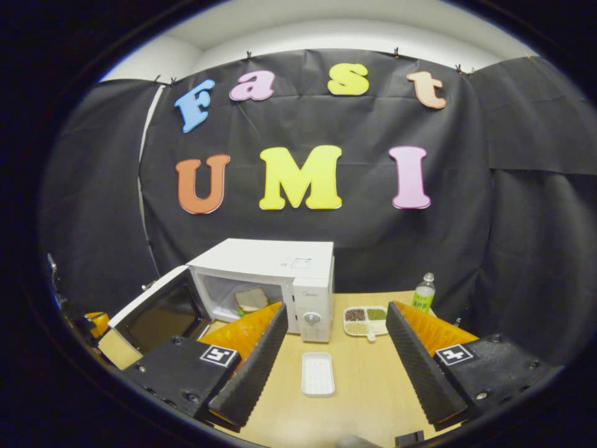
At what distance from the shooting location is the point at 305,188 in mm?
824

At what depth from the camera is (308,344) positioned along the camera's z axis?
46.6cm

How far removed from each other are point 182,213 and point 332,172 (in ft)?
2.622

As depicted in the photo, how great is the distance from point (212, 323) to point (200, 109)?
1112 mm

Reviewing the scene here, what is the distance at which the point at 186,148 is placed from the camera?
0.862m

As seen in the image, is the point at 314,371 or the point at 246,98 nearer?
the point at 314,371

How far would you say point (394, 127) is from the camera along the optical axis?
0.681 m

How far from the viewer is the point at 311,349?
17.51 inches

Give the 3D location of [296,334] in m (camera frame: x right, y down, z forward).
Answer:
(-0.020, 0.371, 0.508)

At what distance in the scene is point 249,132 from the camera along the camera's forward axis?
802 millimetres

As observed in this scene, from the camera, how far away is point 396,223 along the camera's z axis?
0.753 metres

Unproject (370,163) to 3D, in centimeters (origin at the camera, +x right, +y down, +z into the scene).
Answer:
(28.9, -28.9, 74.7)

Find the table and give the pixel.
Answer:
(365, 379)

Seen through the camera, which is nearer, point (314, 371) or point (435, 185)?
point (314, 371)

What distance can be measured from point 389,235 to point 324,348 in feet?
1.865

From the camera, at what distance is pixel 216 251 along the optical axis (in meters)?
0.629

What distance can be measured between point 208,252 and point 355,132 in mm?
777

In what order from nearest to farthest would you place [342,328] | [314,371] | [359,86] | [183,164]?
[314,371], [342,328], [359,86], [183,164]
